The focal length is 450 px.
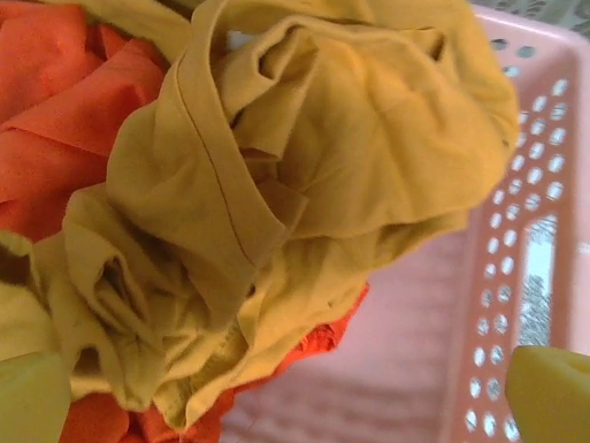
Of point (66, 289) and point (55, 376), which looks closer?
point (55, 376)

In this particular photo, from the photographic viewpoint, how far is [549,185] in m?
0.212

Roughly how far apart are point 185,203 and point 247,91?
4.1 centimetres

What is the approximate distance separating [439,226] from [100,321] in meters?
0.137

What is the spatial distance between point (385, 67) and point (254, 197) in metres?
0.071

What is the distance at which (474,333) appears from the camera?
242mm

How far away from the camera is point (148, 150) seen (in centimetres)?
15.2

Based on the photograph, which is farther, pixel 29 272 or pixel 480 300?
pixel 480 300

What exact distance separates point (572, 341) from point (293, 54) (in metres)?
0.146

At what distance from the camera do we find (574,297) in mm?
177

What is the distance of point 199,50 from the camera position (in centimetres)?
12.1

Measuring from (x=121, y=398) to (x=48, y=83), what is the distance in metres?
0.149

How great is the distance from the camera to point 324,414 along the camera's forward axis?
0.230m

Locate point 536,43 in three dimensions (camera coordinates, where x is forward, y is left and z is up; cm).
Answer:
(22.4, -12.1, 8.9)

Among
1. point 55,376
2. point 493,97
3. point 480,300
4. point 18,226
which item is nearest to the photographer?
point 55,376

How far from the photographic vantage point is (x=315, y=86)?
5.99 inches

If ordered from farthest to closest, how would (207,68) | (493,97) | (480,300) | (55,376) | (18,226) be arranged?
(480,300) > (493,97) > (18,226) > (207,68) > (55,376)

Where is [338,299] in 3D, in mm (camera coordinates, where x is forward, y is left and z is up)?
(199, -19, -34)

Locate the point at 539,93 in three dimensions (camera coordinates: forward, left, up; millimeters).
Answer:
(239, -130, 68)

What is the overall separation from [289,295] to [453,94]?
10.1 centimetres

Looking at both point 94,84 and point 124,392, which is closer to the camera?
point 124,392

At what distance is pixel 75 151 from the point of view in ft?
0.601

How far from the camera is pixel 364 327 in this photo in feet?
0.809
